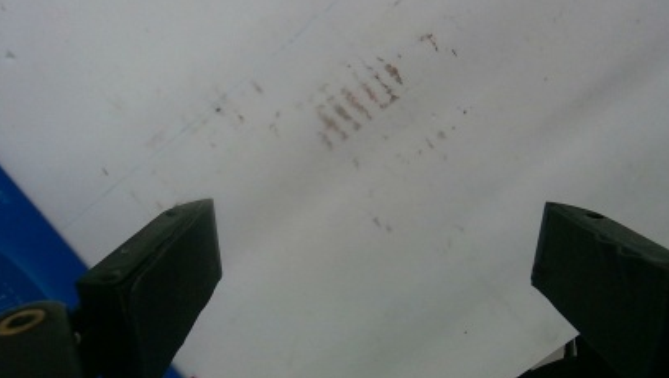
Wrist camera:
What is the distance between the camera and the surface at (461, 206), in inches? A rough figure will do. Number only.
10
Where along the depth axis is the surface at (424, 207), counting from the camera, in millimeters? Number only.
256
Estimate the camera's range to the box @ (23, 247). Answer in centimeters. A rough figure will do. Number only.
23
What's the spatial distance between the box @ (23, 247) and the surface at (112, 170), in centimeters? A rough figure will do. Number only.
7
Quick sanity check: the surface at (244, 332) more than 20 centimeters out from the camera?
yes
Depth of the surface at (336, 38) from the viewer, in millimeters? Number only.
246
